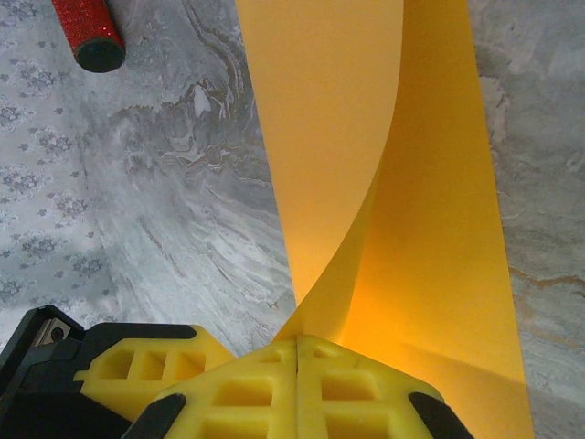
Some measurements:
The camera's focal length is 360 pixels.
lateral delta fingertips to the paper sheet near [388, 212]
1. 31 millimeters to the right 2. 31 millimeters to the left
1.

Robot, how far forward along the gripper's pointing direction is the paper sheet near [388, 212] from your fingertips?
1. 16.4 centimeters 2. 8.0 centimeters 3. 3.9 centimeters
3.

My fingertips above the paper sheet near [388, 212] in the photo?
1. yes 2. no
2.

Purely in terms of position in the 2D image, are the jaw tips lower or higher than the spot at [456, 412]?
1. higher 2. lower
1.

